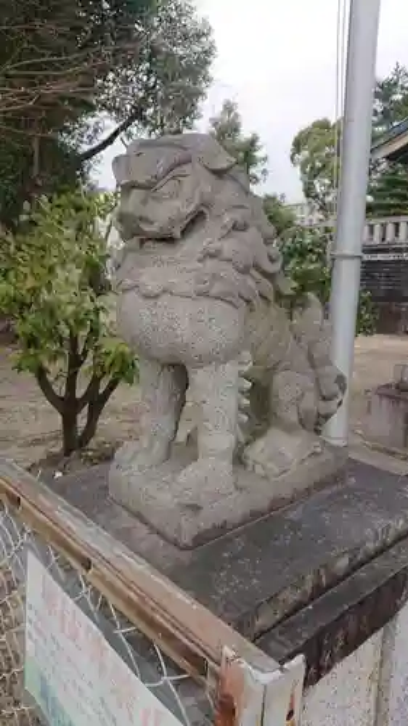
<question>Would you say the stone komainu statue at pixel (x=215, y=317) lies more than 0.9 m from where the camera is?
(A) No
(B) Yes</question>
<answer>(B) Yes</answer>
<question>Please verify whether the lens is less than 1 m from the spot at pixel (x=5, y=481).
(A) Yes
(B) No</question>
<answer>(B) No</answer>
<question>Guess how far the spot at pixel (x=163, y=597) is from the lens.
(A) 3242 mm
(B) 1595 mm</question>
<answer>(B) 1595 mm</answer>
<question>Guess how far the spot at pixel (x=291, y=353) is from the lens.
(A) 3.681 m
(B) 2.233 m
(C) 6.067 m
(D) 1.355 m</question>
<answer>(B) 2.233 m</answer>
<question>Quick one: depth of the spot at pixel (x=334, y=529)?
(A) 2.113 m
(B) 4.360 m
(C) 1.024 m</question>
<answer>(A) 2.113 m</answer>
